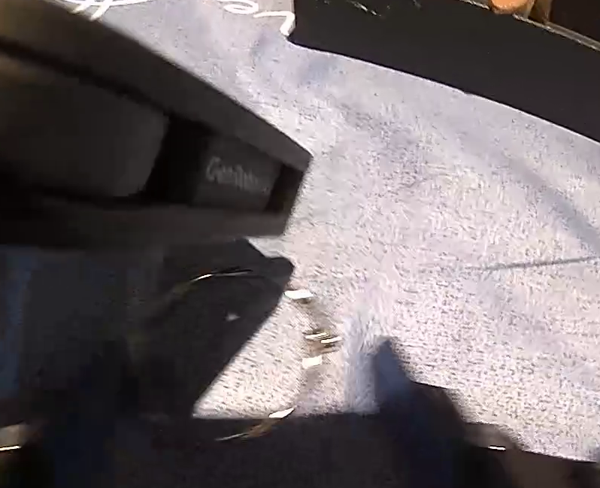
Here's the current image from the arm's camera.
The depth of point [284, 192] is 0.08 m.
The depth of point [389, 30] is 0.17 m.
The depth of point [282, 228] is 0.09 m.
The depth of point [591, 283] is 0.13 m.
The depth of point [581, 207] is 0.15 m.
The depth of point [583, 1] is 0.20 m.
